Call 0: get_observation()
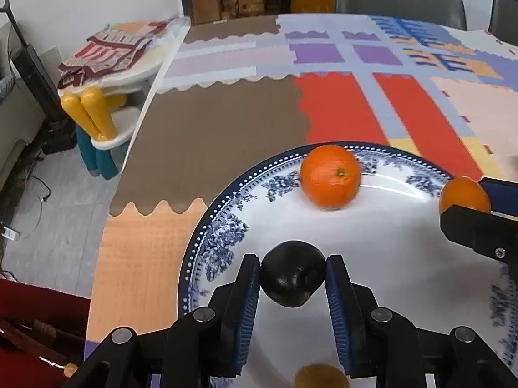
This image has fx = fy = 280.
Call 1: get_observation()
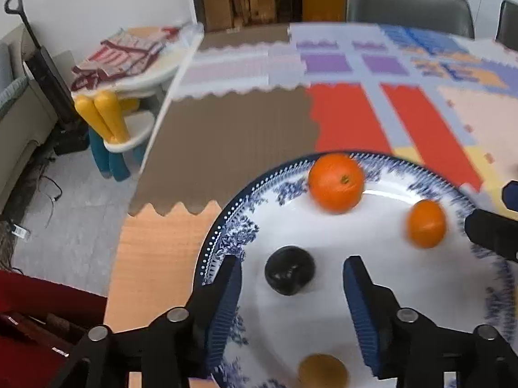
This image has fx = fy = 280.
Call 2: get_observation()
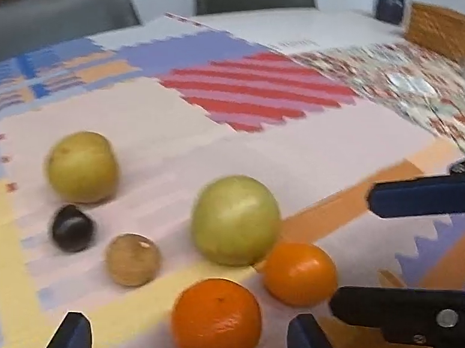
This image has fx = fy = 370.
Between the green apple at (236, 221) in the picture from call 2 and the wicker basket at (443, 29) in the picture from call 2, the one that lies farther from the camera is the wicker basket.
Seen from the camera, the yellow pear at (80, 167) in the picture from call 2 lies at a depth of 22 centimeters.
